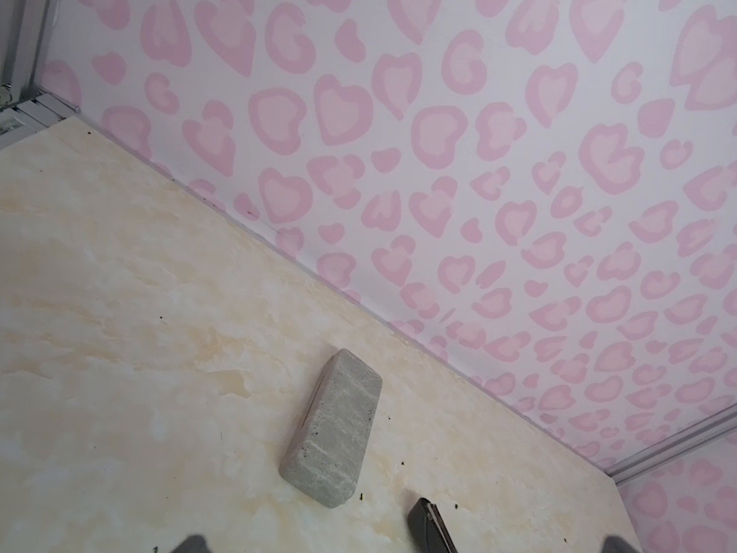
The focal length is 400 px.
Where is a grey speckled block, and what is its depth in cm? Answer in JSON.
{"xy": [321, 465], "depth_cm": 36.4}
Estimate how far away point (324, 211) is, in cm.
56.2
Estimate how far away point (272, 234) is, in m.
0.577
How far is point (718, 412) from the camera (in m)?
0.825
